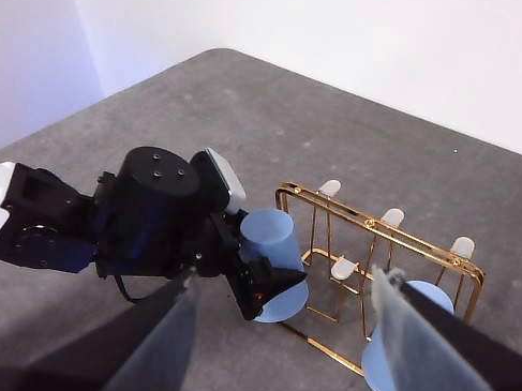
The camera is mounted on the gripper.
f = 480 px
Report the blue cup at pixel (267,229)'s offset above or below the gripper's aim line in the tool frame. 12 centimetres down
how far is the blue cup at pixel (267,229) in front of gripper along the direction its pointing 28 centimetres
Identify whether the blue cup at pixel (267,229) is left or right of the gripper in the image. Left
